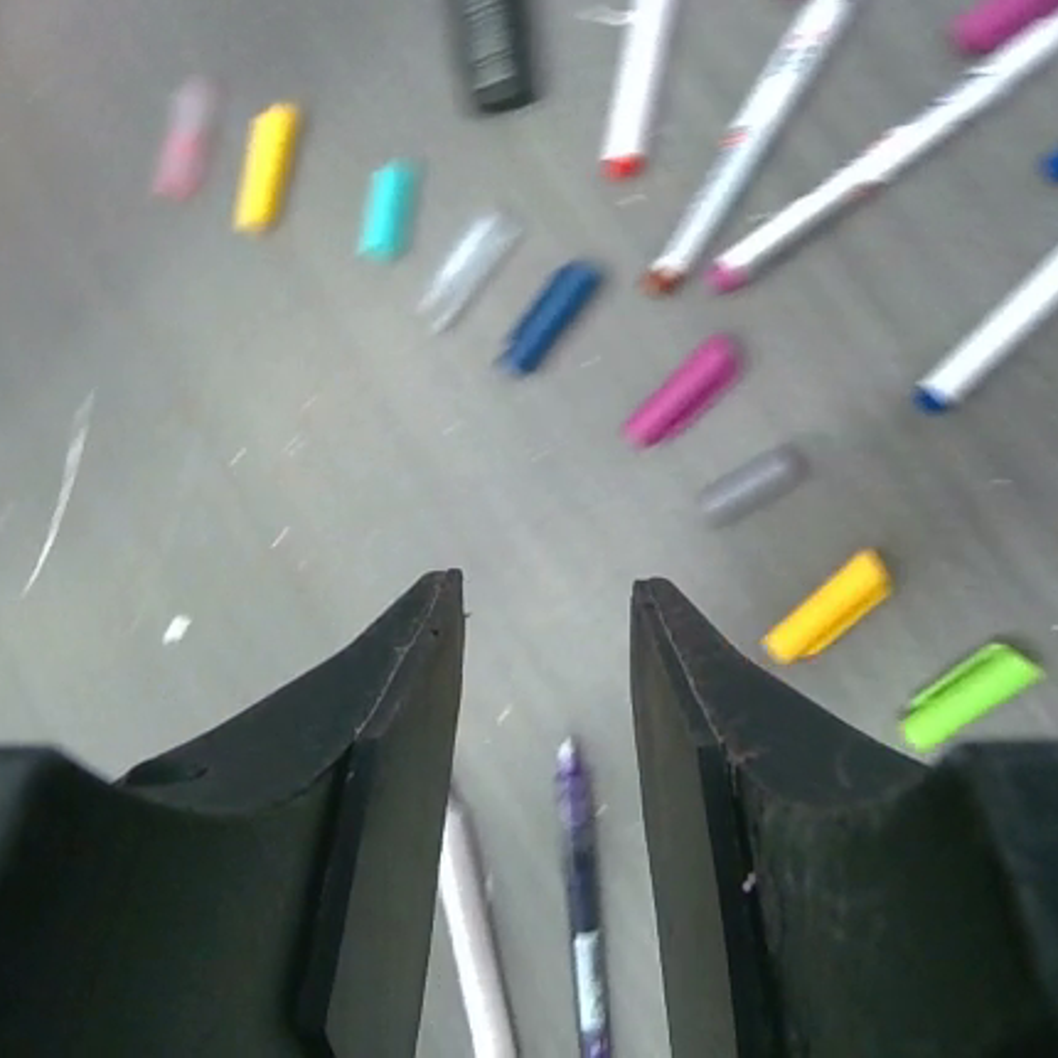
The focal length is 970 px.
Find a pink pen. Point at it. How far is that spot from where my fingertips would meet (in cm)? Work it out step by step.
Where the fingertips would meet: at (543, 594), depth ≈ 14.9 cm
Pink pen: at (709, 370), depth ≈ 29.9 cm
Ahead = object depth − fingertip depth = 29.9 − 14.9 = 15.0 cm
Right of the fingertips ≈ 4.9 cm
Down from the fingertips ≈ -5.1 cm
Total distance = √(ahead² + right² + down²) = √(15.0² + 4.9² + (-5.1)²) = 16.6 cm
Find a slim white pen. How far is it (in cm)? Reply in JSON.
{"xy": [1017, 60], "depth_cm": 27.7}
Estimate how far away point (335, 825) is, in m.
0.07
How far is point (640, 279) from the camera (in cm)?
31.5
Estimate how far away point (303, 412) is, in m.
0.35
